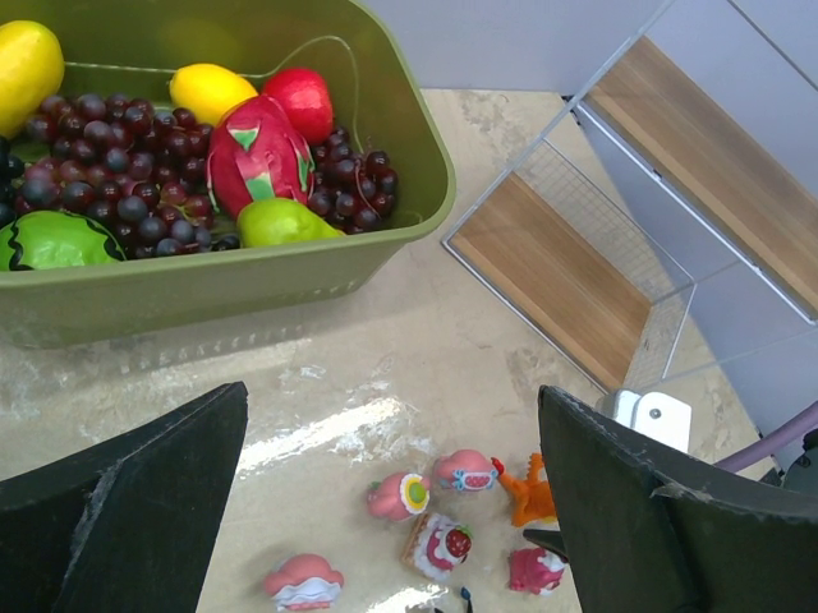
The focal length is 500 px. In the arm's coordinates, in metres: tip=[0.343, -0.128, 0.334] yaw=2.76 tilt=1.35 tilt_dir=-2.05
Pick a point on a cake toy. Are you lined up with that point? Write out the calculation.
Cake toy: at (304, 584)
Where the gripper would land if lowered straight down: (243, 509)
Error right in the picture: about 0.042 m
Error up in the picture: about -0.054 m
Picture right, in the arm's axes = (cos(yaw), sin(yaw)) = (cos(2.76), sin(2.76)) = (-0.928, 0.372)
Picture up, in the arm's axes = (-sin(yaw), cos(yaw)) = (-0.372, -0.928)
Move = error right * picture right + error up * picture up = 0.042 * (-0.928, 0.372) + (-0.054) * (-0.372, -0.928) = (-0.019, 0.066) m
New position = tip + move = (0.343, -0.128) + (-0.019, 0.066) = (0.324, -0.062) m
Length of the move = sqrt((-0.019)^2 + 0.066^2) = 0.069 m
Lined up (within 0.02 m)? 0.069 >= 0.02, so no
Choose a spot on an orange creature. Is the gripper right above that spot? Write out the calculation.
Orange creature: at (529, 492)
Where the gripper would land if lowered straight down: (243, 509)
Error right in the picture: about 0.272 m
Error up in the picture: about 0.025 m
Picture right, in the arm's axes = (cos(yaw), sin(yaw)) = (cos(2.76), sin(2.76)) = (-0.928, 0.372)
Picture up, in the arm's axes = (-sin(yaw), cos(yaw)) = (-0.372, -0.928)
Move = error right * picture right + error up * picture up = 0.272 * (-0.928, 0.372) + 0.025 * (-0.372, -0.928) = (-0.262, 0.078) m
New position = tip + move = (0.343, -0.128) + (-0.262, 0.078) = (0.081, -0.050) m
Length of the move = sqrt((-0.262)^2 + 0.078^2) = 0.273 m
Lined up (within 0.02 m)? 0.273 >= 0.02, so no
